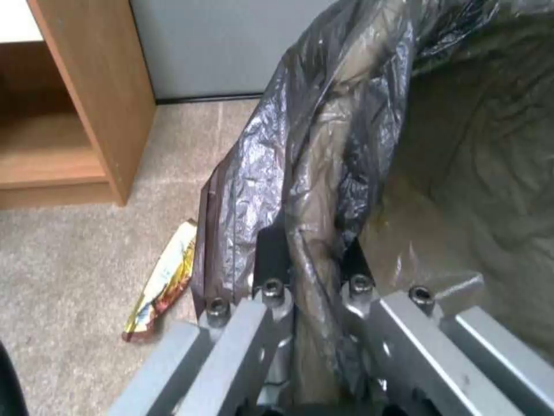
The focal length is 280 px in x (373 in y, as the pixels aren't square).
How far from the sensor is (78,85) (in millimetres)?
505

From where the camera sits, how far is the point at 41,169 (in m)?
0.62

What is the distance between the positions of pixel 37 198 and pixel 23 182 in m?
0.05

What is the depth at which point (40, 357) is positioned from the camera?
0.47 m

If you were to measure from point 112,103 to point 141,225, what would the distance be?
0.687 ft

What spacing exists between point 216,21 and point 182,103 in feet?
0.72

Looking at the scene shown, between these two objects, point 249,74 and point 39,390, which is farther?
point 249,74

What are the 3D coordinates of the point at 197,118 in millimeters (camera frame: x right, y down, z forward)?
(-227, -205, 830)

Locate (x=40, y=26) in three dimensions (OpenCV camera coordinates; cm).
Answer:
(-36.2, -21.5, 43.4)

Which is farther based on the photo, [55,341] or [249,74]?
[249,74]

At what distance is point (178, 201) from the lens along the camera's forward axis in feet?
2.16

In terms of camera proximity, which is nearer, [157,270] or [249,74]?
[157,270]

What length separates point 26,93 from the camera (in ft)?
2.58

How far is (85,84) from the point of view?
0.52m

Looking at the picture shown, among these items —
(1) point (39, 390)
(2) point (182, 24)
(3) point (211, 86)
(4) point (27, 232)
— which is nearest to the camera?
(1) point (39, 390)

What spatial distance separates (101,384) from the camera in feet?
1.50

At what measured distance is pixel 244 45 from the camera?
2.607 feet

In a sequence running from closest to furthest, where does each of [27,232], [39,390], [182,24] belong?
1. [39,390]
2. [27,232]
3. [182,24]

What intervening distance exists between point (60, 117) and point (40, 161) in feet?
0.45

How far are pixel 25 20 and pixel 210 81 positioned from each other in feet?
1.55

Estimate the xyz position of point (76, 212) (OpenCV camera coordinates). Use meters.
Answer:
(-0.456, 0.000, 0.647)

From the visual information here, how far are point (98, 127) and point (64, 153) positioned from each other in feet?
0.52

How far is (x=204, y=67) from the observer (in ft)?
2.69
